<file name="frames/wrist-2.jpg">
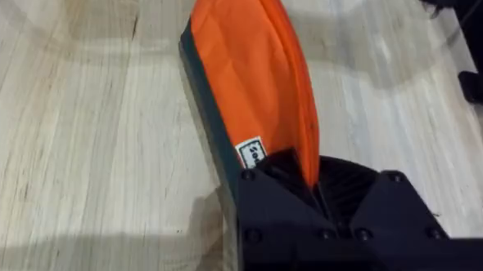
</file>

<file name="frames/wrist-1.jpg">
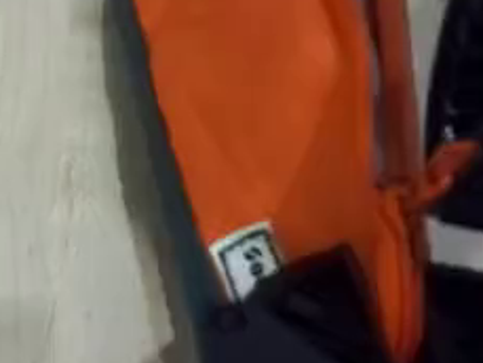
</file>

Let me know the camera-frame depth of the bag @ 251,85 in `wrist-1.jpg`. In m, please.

about 0.199 m

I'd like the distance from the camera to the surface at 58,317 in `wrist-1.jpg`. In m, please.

about 0.250 m

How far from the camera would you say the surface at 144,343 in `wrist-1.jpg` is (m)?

about 0.254 m

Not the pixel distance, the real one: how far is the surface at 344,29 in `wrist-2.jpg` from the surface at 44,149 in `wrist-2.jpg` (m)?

about 0.347 m

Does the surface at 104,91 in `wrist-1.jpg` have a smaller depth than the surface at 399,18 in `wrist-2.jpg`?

yes

